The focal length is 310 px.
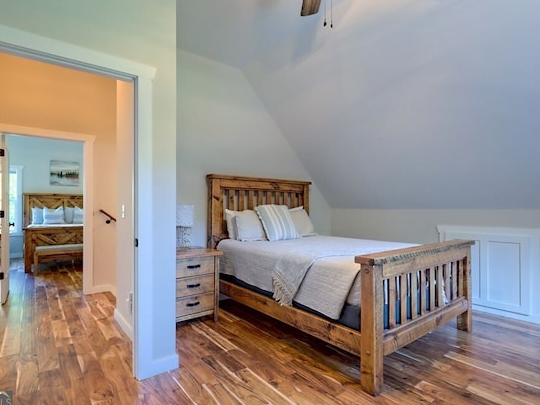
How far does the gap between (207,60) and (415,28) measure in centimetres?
207

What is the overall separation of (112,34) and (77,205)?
239 inches

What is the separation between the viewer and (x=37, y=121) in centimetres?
354

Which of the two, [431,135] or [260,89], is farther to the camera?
[260,89]

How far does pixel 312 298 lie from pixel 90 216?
3.09m

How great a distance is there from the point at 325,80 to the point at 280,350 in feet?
8.30

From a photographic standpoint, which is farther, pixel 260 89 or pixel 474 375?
pixel 260 89

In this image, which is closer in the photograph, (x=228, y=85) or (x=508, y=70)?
(x=508, y=70)

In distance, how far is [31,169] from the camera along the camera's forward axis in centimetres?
663

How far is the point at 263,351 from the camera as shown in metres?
2.37

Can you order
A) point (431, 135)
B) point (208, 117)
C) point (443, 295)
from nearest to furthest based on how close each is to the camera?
1. point (443, 295)
2. point (431, 135)
3. point (208, 117)

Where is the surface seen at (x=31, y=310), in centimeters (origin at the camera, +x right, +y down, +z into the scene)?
(-245, 111, 321)

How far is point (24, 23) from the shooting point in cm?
159

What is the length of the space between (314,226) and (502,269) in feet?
7.49

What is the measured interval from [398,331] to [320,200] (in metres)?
2.90

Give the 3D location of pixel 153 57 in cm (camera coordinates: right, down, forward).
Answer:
(-76, -95, 202)

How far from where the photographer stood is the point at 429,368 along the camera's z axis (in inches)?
83.7

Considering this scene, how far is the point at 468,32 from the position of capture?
2.17 metres

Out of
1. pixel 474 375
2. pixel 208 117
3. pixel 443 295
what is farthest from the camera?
pixel 208 117

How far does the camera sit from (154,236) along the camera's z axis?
2.02m

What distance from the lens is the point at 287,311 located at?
243 cm

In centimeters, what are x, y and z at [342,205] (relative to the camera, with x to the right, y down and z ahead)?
(109, 4, 468)

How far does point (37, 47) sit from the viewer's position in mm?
1616
